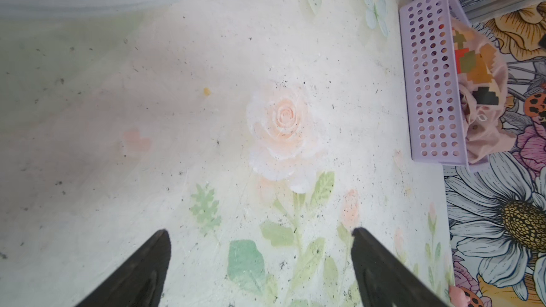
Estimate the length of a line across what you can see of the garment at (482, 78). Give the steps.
True size: about 22.0 cm
Edges: (477, 32), (492, 153)
Size in the image = sqrt((492 - 477)^2 + (153 - 32)^2) = 122 px
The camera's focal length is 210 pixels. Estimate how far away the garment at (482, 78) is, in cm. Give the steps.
Depth = focal length * true size / size in the image = 210 * 22.0 / 122 = 37.9 cm
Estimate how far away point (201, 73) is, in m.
0.168
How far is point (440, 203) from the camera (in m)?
0.507
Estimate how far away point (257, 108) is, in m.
0.197
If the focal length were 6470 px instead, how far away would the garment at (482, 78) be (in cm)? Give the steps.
Depth = focal length * true size / size in the image = 6470 * 22.0 / 122 = 1166.7 cm
